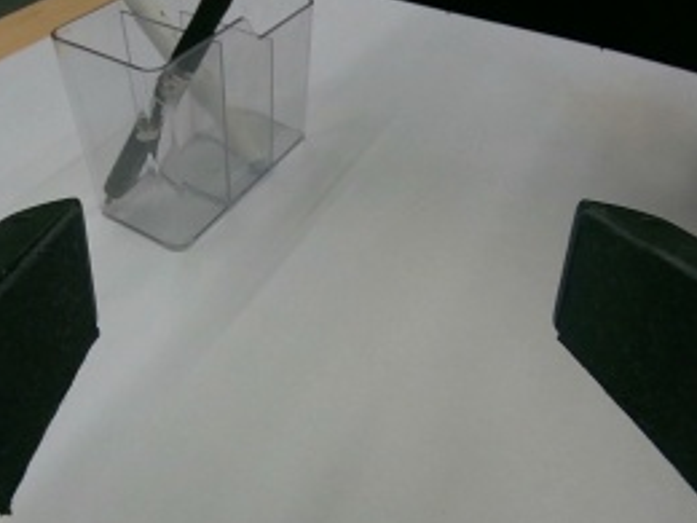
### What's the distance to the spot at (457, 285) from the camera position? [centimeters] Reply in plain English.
Along the camera's viewing axis, the spot at (457, 285) is 29 cm out.

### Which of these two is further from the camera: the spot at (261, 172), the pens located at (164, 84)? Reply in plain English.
Looking at the spot at (261, 172) and the pens located at (164, 84), the one further back is the spot at (261, 172).

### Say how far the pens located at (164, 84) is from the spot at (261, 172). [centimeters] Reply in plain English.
The real-world distance between the pens located at (164, 84) and the spot at (261, 172) is approximately 11 cm.

